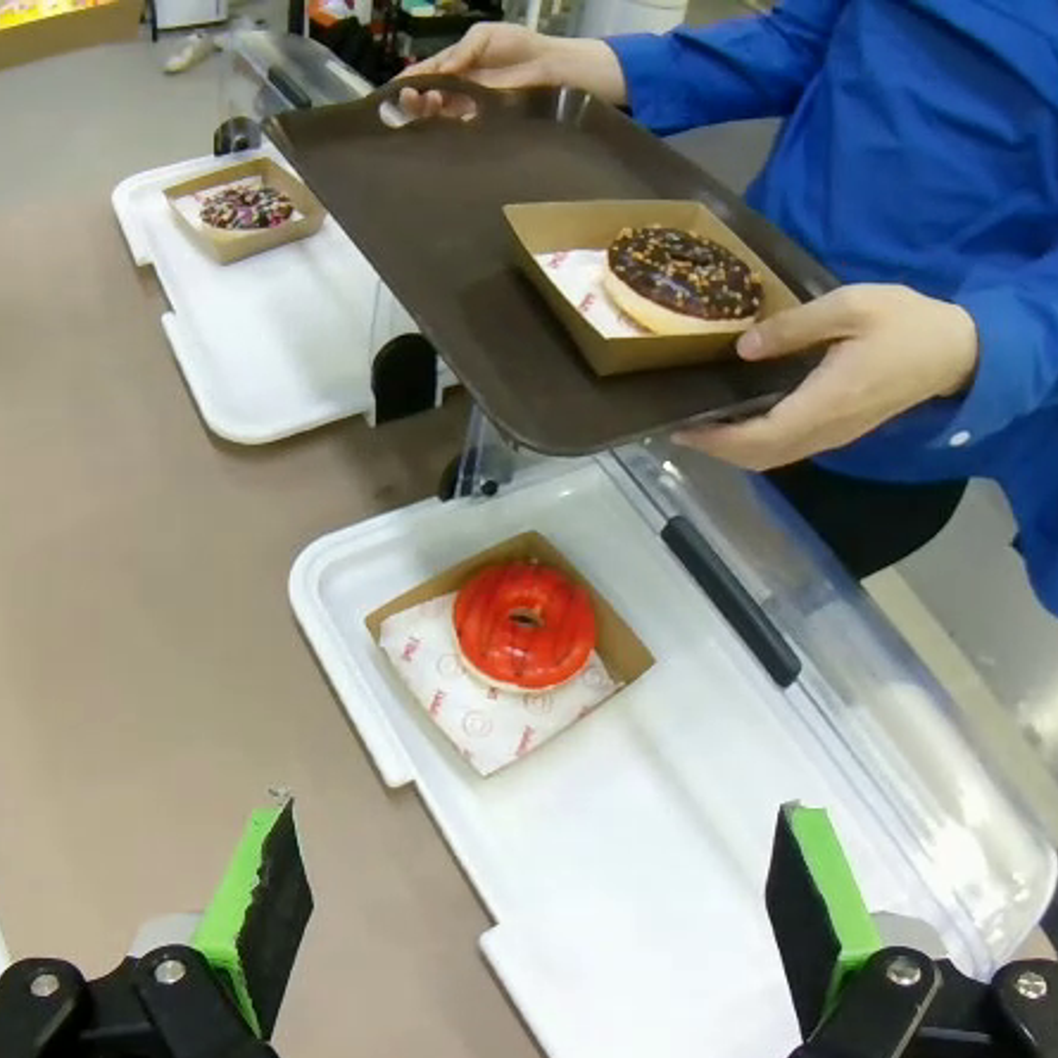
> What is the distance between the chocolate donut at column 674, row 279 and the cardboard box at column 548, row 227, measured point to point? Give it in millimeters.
80 mm
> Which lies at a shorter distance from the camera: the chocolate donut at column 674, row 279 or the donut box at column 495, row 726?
the chocolate donut
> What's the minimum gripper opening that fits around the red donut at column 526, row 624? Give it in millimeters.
90 mm
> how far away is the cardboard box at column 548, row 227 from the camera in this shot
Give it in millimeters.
468 mm
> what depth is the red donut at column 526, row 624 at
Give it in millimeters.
547 mm
